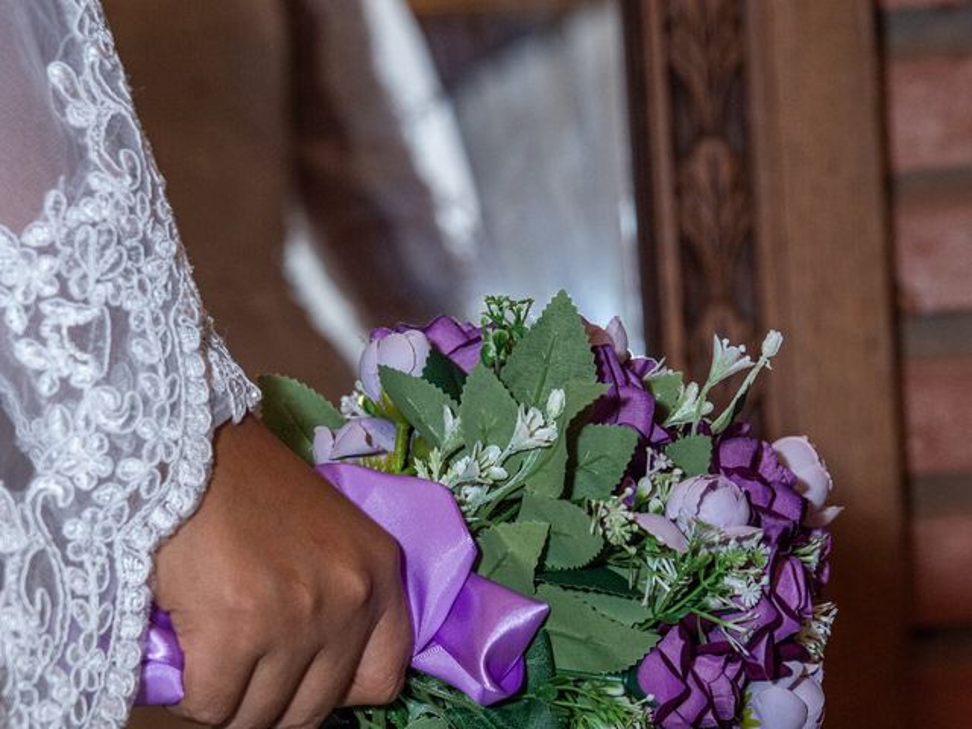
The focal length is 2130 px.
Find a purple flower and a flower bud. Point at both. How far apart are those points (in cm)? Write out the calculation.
Purple flower: at (775, 620), depth ≈ 72.0 cm
Flower bud: at (708, 503), depth ≈ 70.6 cm
Gap in the image plane ≈ 4.7 cm
Depth gap = 72.0 - 70.6 = 1.4 cm
Distance = sqrt(gap in the image plane^2 + depth gap^2) = sqrt(4.7^2 + 1.4^2) = 4.9 cm
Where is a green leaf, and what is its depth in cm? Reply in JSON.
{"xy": [590, 635], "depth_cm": 70.0}
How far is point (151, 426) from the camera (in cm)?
61.4
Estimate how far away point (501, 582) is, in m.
0.711
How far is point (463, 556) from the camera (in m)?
0.690
